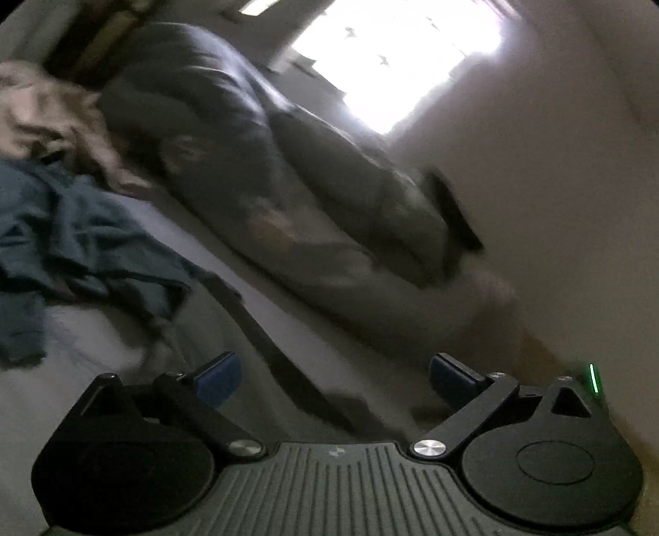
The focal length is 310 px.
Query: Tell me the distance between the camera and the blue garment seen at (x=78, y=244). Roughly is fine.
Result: 22 cm
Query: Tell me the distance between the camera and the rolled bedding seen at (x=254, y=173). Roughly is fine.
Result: 55 cm
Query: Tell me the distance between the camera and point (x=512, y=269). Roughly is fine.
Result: 136 cm
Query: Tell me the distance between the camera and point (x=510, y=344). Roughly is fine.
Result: 88 cm
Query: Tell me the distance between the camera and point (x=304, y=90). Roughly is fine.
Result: 104 cm
